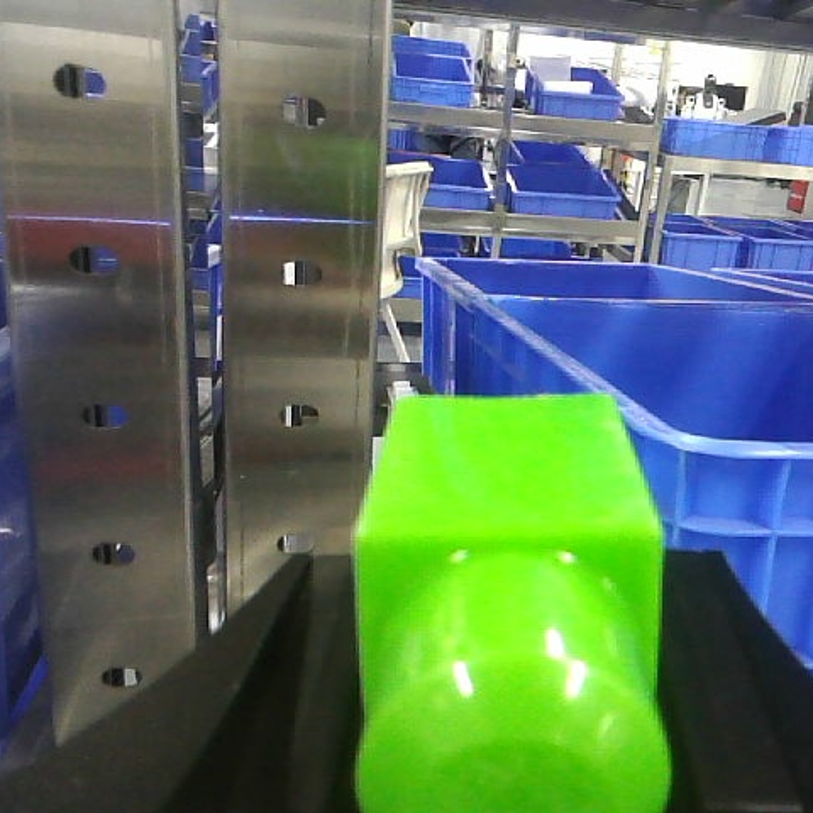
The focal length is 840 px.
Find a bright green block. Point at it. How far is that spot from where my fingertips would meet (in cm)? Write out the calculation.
Where the fingertips would meet: at (490, 579), depth ≈ 12.0 cm
Bright green block: at (508, 532), depth ≈ 8.7 cm
Ahead = object depth - fingertip depth = 8.7 - 12.0 = -3.3 cm
Right of the fingertips ≈ 0.2 cm
Down from the fingertips ≈ -1.3 cm
Distance = √(ahead² + right² + down²) = √((-3.3)² + 0.2² + (-1.3)²) = 3.6 cm
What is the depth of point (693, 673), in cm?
9.0
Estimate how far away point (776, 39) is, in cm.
97.3
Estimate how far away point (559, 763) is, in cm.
7.4
